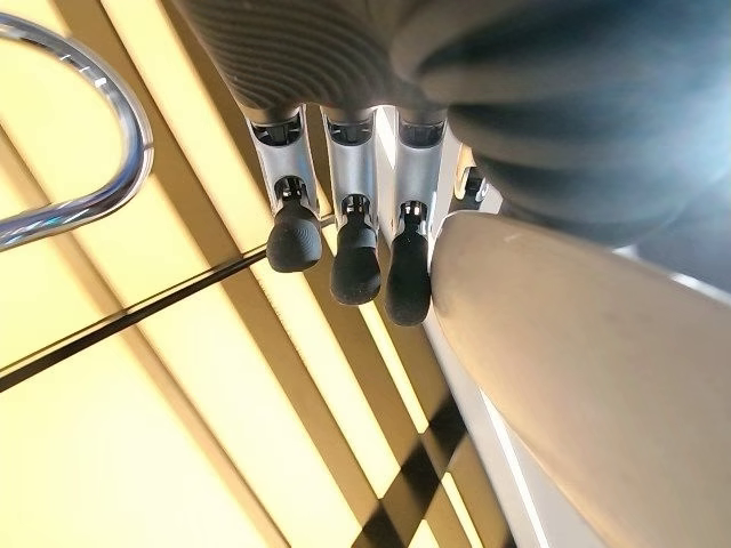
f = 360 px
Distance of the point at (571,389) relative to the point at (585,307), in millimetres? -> 19 millimetres
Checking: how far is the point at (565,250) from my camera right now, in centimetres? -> 7.4 centimetres
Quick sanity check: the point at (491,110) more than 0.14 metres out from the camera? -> Nope
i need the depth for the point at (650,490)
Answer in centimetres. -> 6.8 centimetres
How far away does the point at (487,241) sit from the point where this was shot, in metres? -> 0.092 metres
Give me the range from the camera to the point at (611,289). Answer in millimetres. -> 67 millimetres
